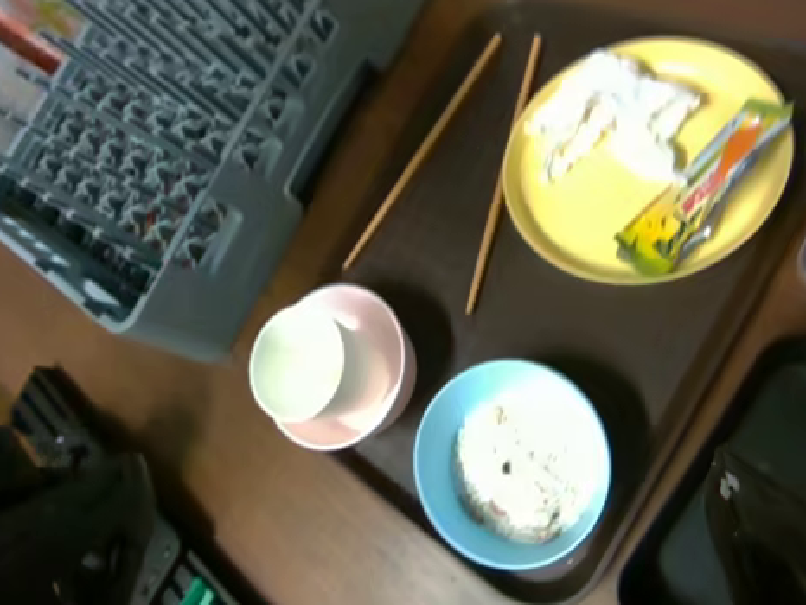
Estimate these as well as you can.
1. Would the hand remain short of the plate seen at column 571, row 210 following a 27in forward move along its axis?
nope
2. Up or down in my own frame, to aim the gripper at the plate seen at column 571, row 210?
down
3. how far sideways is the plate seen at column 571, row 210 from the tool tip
4.3in to the right
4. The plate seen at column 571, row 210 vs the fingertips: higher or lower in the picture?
higher
